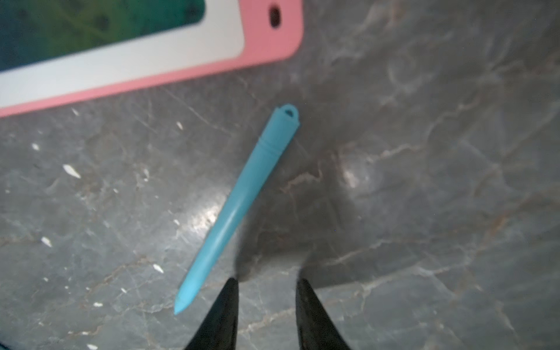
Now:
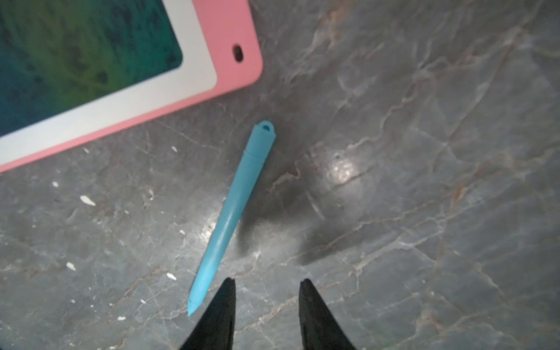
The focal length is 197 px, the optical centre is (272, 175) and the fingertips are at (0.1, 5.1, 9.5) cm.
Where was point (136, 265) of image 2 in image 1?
[121, 251]
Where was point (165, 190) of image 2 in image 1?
[163, 172]
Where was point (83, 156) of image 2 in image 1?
[71, 118]
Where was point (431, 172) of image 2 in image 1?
[472, 195]
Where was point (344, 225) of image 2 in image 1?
[360, 240]
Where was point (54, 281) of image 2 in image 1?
[26, 255]
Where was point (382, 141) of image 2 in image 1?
[423, 152]
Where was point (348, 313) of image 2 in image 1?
[345, 334]
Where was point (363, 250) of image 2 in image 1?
[376, 270]
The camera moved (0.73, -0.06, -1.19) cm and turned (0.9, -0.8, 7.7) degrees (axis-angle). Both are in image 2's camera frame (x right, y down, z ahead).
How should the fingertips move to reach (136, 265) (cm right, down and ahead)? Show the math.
Match in image 1: (121, 251)
Lens distortion: small
Corrected for the turn = (121, 251) rotated by (-0.9, 0.8, -7.7) degrees = (136, 273)
Disparity in y = 273 - 265 = 8 px, too small to triangulate
Estimated depth ≈ 11.1 cm
Right of the camera ≈ -7.7 cm
Down from the camera ≈ 4.8 cm
From the fingertips = (right, down, depth) - fingertips = (-7.7, 4.8, 11.1) - (0.1, 5.1, 9.5) = (-7.8, -0.3, 1.6) cm
Would closing now pinch that exact spot? no
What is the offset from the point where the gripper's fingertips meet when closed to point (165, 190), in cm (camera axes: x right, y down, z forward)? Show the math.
Match in image 1: (163, 172)
Lens distortion: small
Corrected for the turn = (163, 172) rotated by (-0.9, 0.8, -7.7) degrees = (167, 189)
Disparity in x = 167 - 165 = 2 px, too small to triangulate
Estimated depth ≈ 9.1 cm
Right of the camera = (x - centre x) · depth / focal length = (165 - 272) · 9.1 / 197 = -4.9 cm
Down from the camera = (y - centre y) · depth / focal length = (190 - 175) · 9.1 / 197 = 0.7 cm
From the fingertips = (right, down, depth) - fingertips = (-4.9, 0.7, 9.1) - (0.1, 5.1, 9.5) = (-5.0, -4.4, -0.4) cm
Would closing now pinch that exact spot? no
